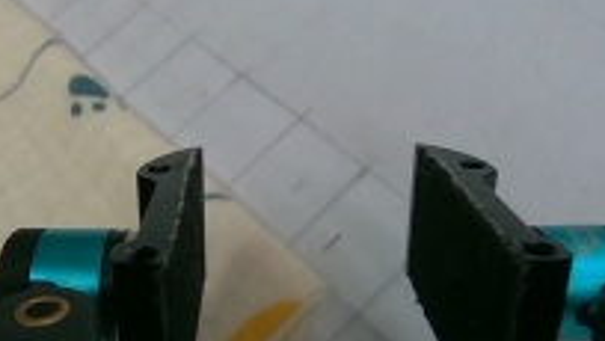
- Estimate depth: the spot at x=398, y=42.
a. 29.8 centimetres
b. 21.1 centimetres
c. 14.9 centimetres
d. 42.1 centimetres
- c
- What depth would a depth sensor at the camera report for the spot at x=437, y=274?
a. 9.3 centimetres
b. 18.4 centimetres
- a
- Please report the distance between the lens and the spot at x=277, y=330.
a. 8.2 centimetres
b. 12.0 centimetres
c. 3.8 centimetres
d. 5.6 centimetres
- b
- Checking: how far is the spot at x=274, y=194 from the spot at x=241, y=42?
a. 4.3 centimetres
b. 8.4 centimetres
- a
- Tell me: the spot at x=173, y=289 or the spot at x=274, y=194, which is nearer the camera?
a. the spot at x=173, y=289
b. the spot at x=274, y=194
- a
